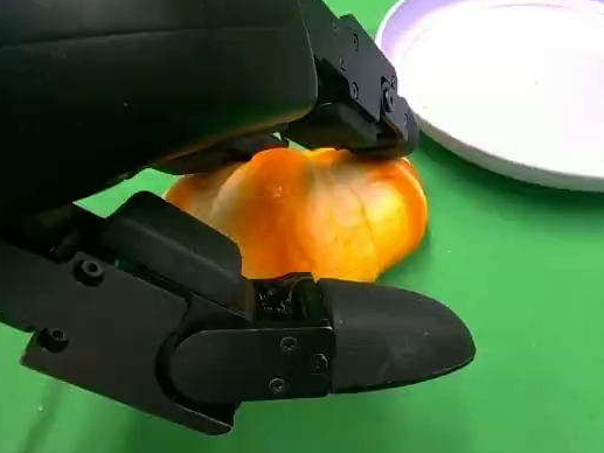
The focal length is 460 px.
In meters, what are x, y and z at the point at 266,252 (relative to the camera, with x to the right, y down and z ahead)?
(-0.011, 0.008, 0.142)

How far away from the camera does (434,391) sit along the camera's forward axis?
149 millimetres

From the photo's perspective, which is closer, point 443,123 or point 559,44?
point 443,123

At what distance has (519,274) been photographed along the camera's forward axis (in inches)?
6.75

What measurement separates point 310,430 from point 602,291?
4.64 inches

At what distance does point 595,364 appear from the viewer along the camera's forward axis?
148 mm

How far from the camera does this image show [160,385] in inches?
3.34

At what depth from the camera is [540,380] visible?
147 mm

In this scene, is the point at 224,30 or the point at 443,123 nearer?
the point at 224,30

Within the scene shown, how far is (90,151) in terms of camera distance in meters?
0.064

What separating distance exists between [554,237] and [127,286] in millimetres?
166

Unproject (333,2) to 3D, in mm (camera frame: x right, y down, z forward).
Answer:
(22, -153, 315)

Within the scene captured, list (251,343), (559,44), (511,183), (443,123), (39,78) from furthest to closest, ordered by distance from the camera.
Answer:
(559,44), (443,123), (511,183), (251,343), (39,78)

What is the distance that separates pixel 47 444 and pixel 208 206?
0.312 ft

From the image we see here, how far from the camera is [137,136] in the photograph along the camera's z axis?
0.067m

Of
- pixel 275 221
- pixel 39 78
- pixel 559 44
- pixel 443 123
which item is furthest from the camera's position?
pixel 559 44

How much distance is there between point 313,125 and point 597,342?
0.405 feet

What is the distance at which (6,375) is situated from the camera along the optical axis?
0.170m

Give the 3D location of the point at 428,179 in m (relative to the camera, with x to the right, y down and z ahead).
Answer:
(0.057, -0.021, 0.206)

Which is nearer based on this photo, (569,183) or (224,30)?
(224,30)

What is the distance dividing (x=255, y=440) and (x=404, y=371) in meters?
0.075

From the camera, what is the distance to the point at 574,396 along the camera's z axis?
0.142 m
